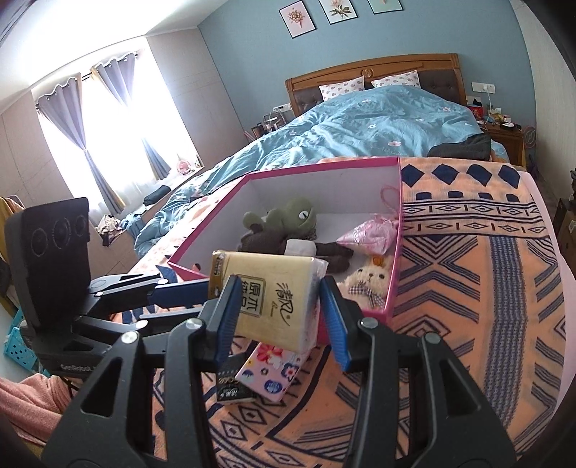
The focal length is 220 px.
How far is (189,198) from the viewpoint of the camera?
45.11 inches

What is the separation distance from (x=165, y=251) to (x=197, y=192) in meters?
0.699

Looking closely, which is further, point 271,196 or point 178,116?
point 178,116

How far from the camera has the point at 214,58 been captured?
7.459 ft

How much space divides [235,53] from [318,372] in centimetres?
303.6

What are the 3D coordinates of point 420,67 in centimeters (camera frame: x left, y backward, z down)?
(-117.6, -119.8, -132.1)

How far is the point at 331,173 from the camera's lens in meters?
0.346

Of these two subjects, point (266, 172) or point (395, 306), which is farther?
point (266, 172)

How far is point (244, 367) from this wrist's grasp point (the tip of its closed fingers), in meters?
0.139

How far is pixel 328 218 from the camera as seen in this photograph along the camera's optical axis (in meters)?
0.401

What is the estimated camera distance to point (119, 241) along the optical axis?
1742mm

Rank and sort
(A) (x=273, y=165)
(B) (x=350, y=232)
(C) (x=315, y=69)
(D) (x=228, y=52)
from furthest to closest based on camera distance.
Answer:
(D) (x=228, y=52) > (C) (x=315, y=69) > (A) (x=273, y=165) > (B) (x=350, y=232)

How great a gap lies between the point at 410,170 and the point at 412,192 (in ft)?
0.249

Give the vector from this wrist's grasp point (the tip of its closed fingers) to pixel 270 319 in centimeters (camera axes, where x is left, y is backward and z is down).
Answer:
(0.6, 1.7, 1.4)

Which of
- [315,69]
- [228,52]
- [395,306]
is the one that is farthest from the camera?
[228,52]

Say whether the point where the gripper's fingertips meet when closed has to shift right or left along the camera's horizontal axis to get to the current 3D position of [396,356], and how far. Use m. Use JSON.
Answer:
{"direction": "right", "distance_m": 0.037}

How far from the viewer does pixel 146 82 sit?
1876 mm

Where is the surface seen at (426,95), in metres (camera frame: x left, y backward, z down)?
(-1.075, -1.134, -0.947)

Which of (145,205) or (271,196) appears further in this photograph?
(145,205)

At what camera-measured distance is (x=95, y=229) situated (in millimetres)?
1588

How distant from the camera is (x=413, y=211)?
325 millimetres

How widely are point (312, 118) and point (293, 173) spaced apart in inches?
57.30

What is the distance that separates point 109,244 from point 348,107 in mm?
2380

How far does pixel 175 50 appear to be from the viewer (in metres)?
1.848

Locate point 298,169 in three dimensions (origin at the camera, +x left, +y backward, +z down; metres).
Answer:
(-0.034, -0.371, -0.097)

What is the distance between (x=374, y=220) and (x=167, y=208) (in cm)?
112.0

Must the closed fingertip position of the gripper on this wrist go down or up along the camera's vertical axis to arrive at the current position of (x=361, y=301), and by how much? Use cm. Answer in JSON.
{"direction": "down", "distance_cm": 4.5}
